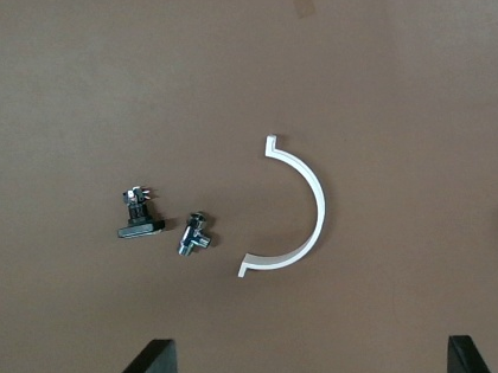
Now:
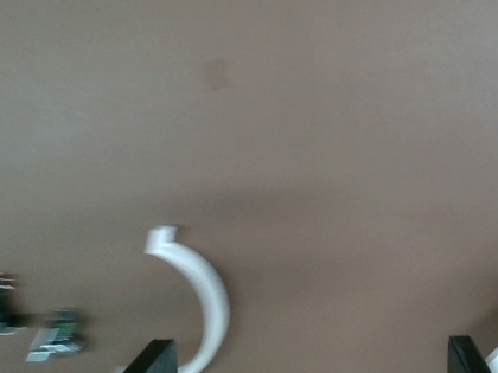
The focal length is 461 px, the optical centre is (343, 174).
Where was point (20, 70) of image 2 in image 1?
[142, 18]
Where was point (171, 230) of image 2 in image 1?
[275, 139]
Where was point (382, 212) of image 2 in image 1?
[447, 107]
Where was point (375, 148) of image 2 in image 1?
[437, 53]
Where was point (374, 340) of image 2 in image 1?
[447, 214]
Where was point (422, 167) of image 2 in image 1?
[478, 66]
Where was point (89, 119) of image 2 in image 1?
[201, 53]
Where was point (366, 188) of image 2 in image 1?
[433, 88]
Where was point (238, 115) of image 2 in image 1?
[323, 37]
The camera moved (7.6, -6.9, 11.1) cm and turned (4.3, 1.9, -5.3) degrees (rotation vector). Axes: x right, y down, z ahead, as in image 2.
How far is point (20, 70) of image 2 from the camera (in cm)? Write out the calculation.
In image 1: (142, 18)
Lens distortion: small
With the camera's turn undone = (142, 18) rotated by (-4.3, -1.9, 5.3) degrees = (142, 35)
Parallax in x = 142 - 20 = 122 px
Pixels from centre = 142 - 343 = -201 px
Depth = (focal length × move right - pixels from centre × move ahead) / parallax = (461 × 7.6 - (-201) × 11.1) / 122 = (3503.6 - (-2231.1)) / 122 = 5734.7 / 122 = 47.0 cm
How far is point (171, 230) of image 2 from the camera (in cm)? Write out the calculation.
In image 1: (275, 139)
Lens distortion: small
With the camera's turn undone = (275, 139) rotated by (-4.3, -1.9, 5.3) degrees = (262, 167)
Parallax in x = 262 - 171 = 91 px
Pixels from centre = 262 - 343 = -81 px
Depth = (focal length × move right - pixels from centre × move ahead) / parallax = (461 × 7.6 - (-81) × 11.1) / 91 = (3503.6 - (-899.1)) / 91 = 4402.7 / 91 = 48.4 cm
